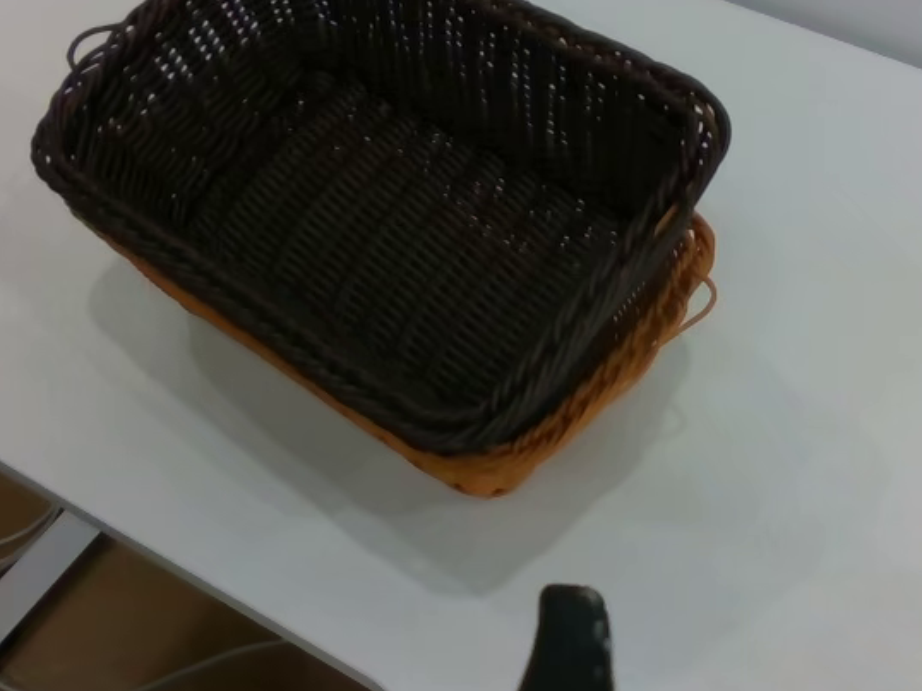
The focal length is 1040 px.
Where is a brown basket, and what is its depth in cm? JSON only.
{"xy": [417, 184], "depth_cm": 60.0}
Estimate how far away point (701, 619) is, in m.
0.50
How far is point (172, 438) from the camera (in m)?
0.56
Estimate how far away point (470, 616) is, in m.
0.50
